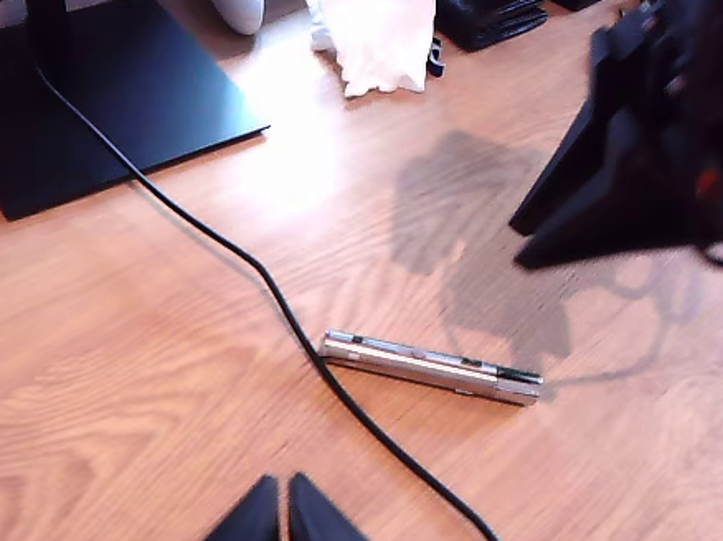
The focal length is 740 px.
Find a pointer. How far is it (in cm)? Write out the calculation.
Location: (431, 365)
Edge pixels: (320, 342), (541, 393)
Apparent size = √((541 − 320)² + (393 − 342)²) = 227 px
Actual size ≈ 11.1 cm
Distance = focal length × actual size / apparent size = 740 × 11.1 / 227 = 36.2 cm
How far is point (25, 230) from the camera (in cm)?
42.8
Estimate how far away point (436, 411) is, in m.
0.38
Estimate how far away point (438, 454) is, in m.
0.36
